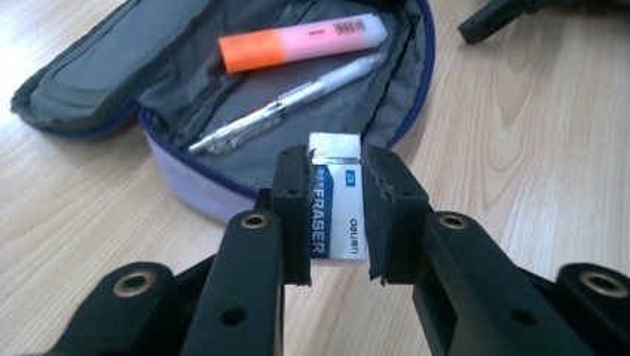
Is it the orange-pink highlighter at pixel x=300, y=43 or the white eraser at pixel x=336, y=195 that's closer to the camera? Pretty sure it's the white eraser.
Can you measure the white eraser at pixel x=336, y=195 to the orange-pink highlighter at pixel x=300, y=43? That's roughly 15.5 cm.
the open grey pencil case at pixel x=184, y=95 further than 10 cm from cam Yep.
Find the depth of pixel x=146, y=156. Maybe 20.4 cm.
